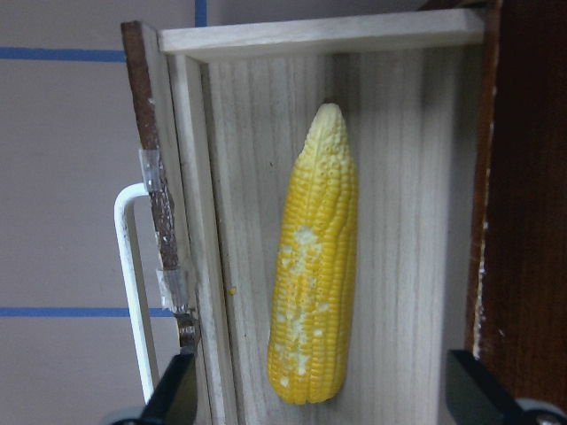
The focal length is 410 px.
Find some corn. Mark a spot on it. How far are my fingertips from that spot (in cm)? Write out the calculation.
Where the fingertips would meet: at (317, 361), depth ≈ 16.0 cm
Corn: at (315, 266), depth ≈ 23.5 cm
Forward = object depth - fingertip depth = 23.5 - 16.0 = 7.5 cm
Right of the fingertips ≈ 0.5 cm
Down from the fingertips ≈ -2.8 cm
Distance = √(forward² + right² + down²) = √(7.5² + 0.5² + (-2.8)²) = 8.0 cm
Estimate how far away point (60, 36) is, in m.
0.355
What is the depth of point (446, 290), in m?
0.288
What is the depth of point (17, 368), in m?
0.416
